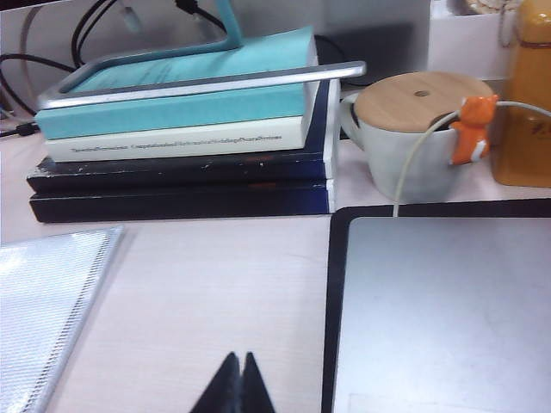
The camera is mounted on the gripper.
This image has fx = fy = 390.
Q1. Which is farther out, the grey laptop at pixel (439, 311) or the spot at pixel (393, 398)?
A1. The farther one is the grey laptop at pixel (439, 311).

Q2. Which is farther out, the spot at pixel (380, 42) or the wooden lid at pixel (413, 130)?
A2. The farther one is the spot at pixel (380, 42).

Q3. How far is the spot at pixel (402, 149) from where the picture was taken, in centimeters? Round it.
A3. The camera is 29 cm from the spot at pixel (402, 149).

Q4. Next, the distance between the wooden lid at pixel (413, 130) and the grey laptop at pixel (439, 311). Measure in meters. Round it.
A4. The distance is about 0.13 m.

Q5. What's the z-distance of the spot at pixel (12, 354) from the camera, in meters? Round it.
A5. 0.26 m from the camera.

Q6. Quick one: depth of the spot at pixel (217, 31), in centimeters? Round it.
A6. 47 cm or so.

